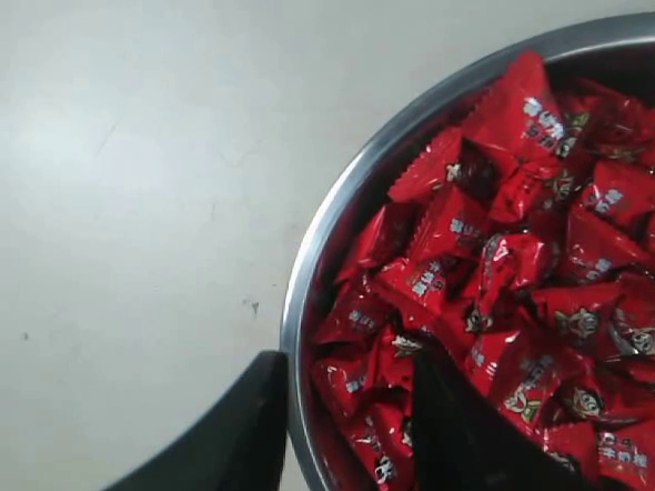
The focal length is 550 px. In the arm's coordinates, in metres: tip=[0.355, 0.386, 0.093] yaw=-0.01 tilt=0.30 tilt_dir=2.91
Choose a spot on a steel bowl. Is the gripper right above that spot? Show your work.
Steel bowl: at (625, 50)
Going straight down, the gripper lands at: (413, 271)
Gap right in the picture ≈ 0.056 m
Gap up in the picture ≈ 0.076 m
Picture right, in the arm's axes = (cos(yaw), sin(yaw)) = (cos(-0.01), sin(-0.01)) = (1.000, -0.010)
Picture up, in the arm's axes = (-sin(yaw), cos(yaw)) = (0.010, 1.000)
Move = gap right × picture right + gap up × picture up = 0.056 × (1.000, -0.010) + 0.076 × (0.010, 1.000) = (0.057, 0.075) m
Target = tip + move = (0.355, 0.386) + (0.057, 0.075) = (0.412, 0.461) m
Distance to move = √(0.057² + 0.075²) = 0.094 m
Lined up (within 0.02 m)? 0.094 ≥ 0.02, so no
